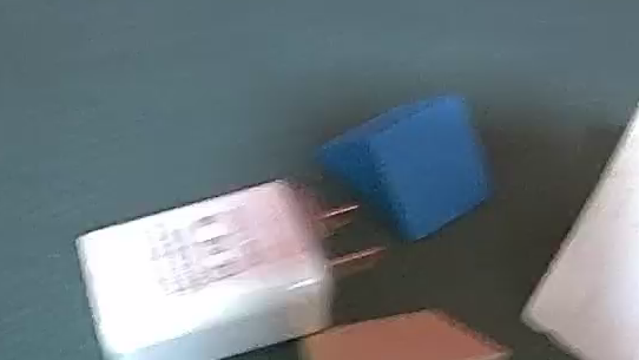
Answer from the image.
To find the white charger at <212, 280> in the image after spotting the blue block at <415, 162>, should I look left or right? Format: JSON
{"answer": "left"}
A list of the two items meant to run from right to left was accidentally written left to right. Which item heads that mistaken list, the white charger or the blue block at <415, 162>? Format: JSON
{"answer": "the white charger"}
